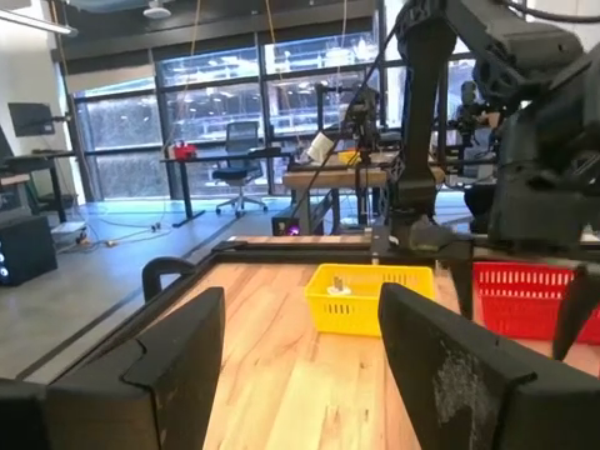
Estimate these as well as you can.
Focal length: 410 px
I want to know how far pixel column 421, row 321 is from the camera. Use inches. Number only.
3.3
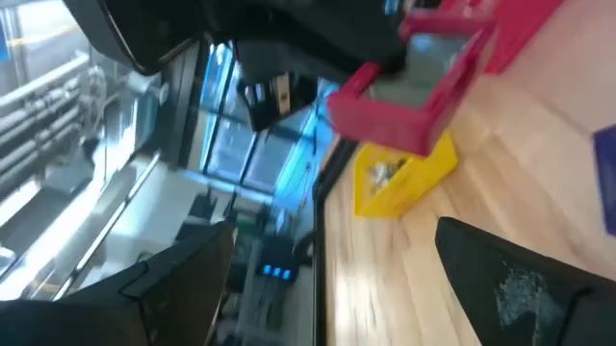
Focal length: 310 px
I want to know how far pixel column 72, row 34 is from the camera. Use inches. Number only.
119.8
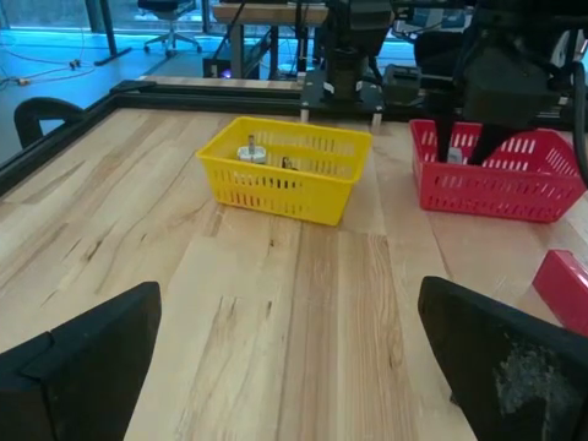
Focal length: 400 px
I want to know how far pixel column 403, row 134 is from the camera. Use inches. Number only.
22.8
